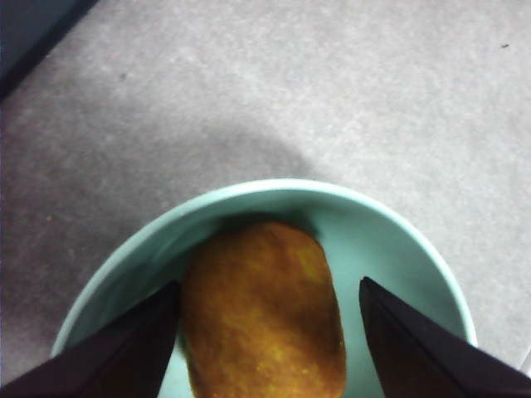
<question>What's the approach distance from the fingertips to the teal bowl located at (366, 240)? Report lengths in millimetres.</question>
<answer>11 millimetres</answer>
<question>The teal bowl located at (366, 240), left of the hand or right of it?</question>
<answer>right</answer>
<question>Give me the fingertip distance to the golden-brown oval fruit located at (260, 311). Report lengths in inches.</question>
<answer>0.7 inches</answer>
